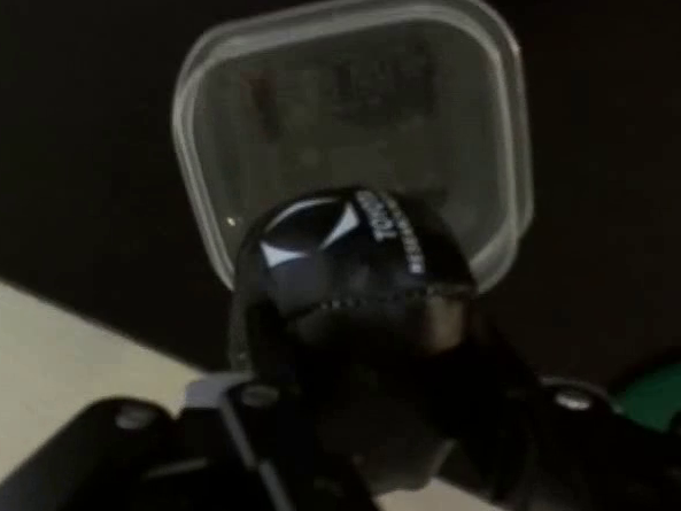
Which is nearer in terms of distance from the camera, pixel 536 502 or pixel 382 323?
pixel 536 502

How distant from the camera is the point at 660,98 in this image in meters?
0.243

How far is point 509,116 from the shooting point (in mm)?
214

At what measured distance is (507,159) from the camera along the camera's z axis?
0.223 m

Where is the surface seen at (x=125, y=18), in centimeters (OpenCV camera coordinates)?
(-6.2, -6.8, 23.7)

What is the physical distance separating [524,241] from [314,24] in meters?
0.102

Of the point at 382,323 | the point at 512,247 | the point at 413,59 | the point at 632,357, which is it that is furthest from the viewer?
the point at 632,357

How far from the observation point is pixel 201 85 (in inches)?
8.42

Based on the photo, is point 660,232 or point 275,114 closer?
point 275,114

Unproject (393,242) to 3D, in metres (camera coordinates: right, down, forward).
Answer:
(0.010, -0.002, 0.165)

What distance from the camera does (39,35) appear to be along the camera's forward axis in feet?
0.792

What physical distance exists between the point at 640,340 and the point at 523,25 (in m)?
0.112

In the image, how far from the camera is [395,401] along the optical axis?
0.157 m

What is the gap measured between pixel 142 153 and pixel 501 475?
162mm

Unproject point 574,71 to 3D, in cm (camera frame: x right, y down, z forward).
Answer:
(6.2, -4.9, 24.0)

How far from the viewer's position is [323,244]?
16.6 cm

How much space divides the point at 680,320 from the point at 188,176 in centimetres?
16.0

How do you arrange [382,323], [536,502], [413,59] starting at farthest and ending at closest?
[413,59] > [382,323] > [536,502]

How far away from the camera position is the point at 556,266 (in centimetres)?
27.4

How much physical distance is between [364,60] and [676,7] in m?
0.080

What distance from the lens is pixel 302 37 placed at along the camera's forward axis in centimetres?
20.7

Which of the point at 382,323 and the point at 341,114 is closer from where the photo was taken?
the point at 382,323

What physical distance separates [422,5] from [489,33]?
17 mm
